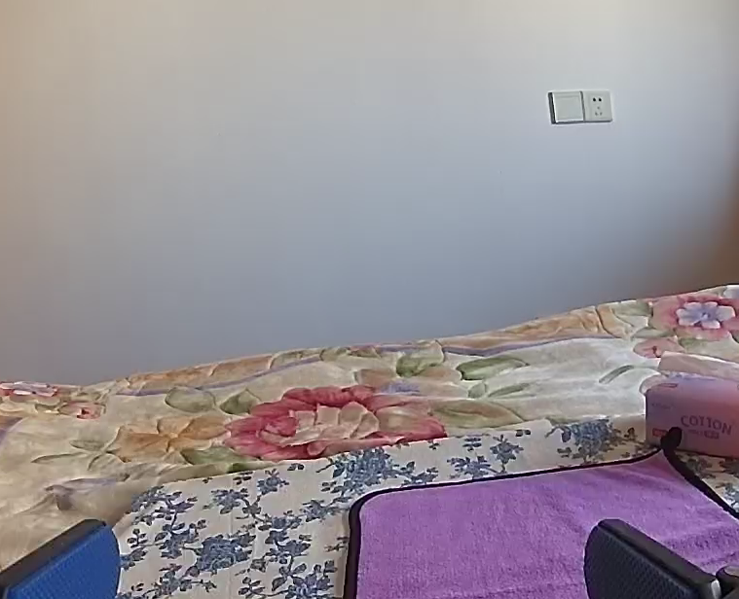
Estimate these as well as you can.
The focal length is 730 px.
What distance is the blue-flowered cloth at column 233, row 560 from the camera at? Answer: approximately 0.50m
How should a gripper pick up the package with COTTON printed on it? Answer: Grip it gently by its sides, since the soft pack could be crushed by a hard squeeze.
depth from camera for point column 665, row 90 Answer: approximately 1.76m
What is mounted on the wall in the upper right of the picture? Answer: A light switch and power socket
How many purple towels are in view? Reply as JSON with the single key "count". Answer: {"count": 1}
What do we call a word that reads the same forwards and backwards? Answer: A word that reads the same in both directions is called a palindrome.
